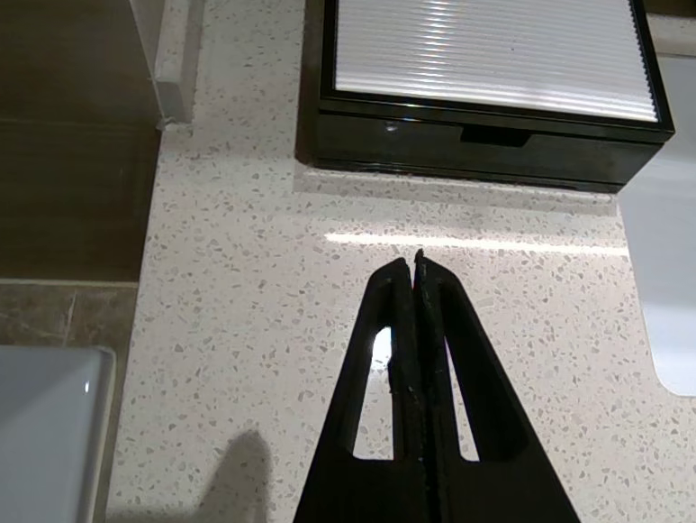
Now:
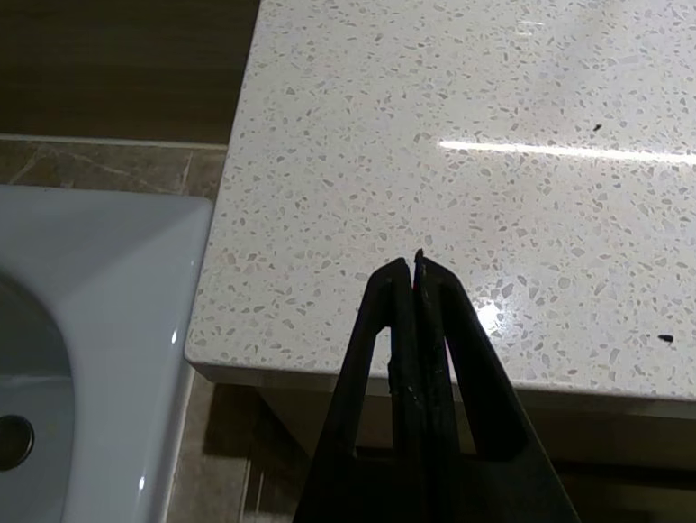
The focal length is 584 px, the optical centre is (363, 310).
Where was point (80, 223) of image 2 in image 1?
out of view
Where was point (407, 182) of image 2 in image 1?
[297, 447]
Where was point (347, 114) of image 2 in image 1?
[237, 373]
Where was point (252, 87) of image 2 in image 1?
[142, 344]
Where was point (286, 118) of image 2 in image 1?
[178, 380]
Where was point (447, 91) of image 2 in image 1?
[331, 343]
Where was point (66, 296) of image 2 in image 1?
out of view
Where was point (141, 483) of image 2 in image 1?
out of view
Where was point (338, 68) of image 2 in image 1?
[227, 321]
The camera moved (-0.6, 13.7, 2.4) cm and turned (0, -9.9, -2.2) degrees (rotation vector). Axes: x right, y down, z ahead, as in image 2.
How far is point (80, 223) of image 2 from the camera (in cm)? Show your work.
Match in image 1: out of view, so can't triangulate
Depth ≈ 55.3 cm
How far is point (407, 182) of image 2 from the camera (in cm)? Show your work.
Match in image 1: (297, 447)
Lens distortion: small
Without the rotation = (297, 447) rotated by (0, 9.9, 2.2) degrees = (393, 446)
Parallax in y = 446 − 182 = 264 px
Pixels from centre = 446 − 310 = 136 px
Depth = (focal length × move down − pixels from centre × move ahead) / parallax = (584 × 13.7 − 136 × 2.4) / 264 = (8000.8 − 326.4) / 264 = 7674.4 / 264 = 29.1 cm
